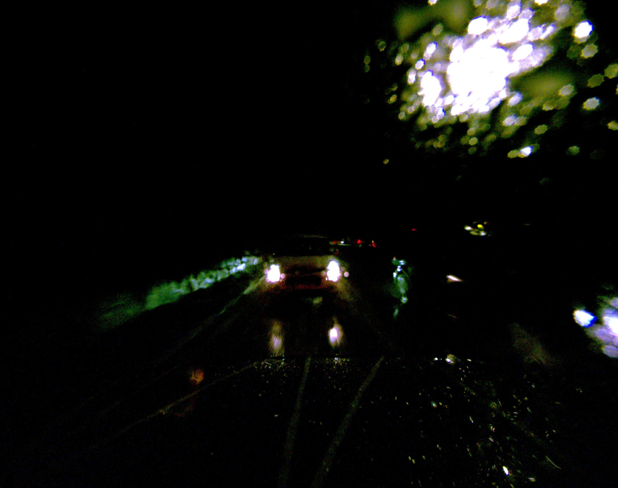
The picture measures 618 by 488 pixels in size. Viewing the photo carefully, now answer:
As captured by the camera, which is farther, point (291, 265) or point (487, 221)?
point (487, 221)

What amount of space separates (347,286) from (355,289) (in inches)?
20.2

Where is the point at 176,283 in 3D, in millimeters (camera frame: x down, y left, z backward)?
(849, 3031, -4908)

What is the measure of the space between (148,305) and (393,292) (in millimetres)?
5311

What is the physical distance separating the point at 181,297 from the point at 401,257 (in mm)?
5275

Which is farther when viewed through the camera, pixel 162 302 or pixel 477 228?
pixel 477 228

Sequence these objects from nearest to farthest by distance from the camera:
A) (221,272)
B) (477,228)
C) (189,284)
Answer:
(189,284) → (221,272) → (477,228)

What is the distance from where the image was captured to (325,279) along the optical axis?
5.61 meters

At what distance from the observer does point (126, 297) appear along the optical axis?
3640mm

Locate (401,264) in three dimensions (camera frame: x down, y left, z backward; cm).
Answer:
(42, -211, -503)

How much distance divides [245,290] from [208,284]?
1.15 m

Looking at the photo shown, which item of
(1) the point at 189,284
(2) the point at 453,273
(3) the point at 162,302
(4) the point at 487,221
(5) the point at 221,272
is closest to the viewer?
(2) the point at 453,273

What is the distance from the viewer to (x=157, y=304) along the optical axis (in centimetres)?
426

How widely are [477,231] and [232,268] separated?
84.8 meters

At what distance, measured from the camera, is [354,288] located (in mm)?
7441

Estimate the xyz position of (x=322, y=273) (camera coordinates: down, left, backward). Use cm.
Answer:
(63, -29, -511)

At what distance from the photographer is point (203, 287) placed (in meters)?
6.09

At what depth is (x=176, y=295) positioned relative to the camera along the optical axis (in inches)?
193

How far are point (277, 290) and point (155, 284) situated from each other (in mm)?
2427

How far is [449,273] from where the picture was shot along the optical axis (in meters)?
3.02

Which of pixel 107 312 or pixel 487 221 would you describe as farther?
pixel 487 221

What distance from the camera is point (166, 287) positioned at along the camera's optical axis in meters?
4.62

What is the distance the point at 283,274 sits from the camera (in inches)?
200
